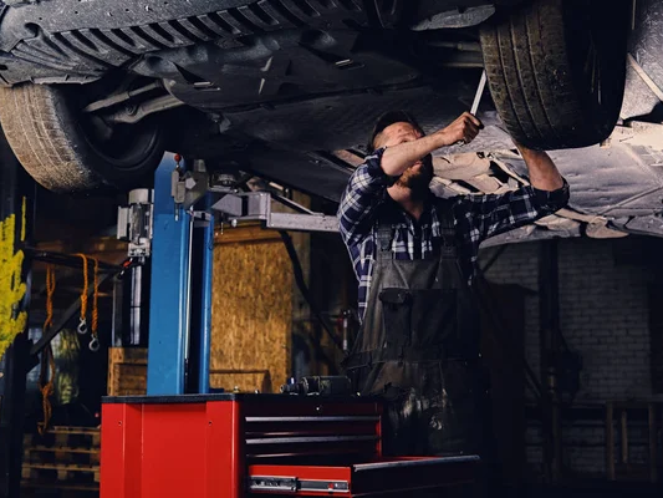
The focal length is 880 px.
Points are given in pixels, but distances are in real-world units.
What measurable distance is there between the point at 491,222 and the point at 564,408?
661 cm

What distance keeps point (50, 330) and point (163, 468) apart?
12.5 feet

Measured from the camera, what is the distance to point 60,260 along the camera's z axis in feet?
18.7

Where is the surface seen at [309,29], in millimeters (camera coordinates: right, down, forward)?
(-73, -713, 2846)

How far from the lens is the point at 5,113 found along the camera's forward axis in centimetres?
349

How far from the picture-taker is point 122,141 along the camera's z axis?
3890 mm

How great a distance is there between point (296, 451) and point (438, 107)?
6.01 feet

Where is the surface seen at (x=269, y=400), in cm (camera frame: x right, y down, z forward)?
(-15, 35, 206)

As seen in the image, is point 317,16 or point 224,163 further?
point 224,163

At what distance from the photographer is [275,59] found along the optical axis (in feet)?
9.98

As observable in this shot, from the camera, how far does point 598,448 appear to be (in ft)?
28.9

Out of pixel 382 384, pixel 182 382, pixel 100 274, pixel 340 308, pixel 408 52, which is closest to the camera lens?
pixel 382 384

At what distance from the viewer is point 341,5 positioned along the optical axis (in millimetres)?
2625

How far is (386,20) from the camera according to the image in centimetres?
267

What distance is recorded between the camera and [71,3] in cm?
280

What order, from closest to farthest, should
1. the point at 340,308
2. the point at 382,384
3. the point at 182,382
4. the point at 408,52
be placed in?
1. the point at 382,384
2. the point at 408,52
3. the point at 182,382
4. the point at 340,308

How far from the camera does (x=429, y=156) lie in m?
2.84

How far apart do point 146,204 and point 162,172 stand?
28 cm

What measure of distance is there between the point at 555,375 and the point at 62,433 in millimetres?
4895

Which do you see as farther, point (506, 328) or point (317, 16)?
point (506, 328)

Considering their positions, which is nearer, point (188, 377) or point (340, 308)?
point (188, 377)

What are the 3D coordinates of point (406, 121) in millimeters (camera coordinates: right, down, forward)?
(247, -422, 2899)

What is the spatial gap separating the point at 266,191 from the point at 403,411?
10.3 feet
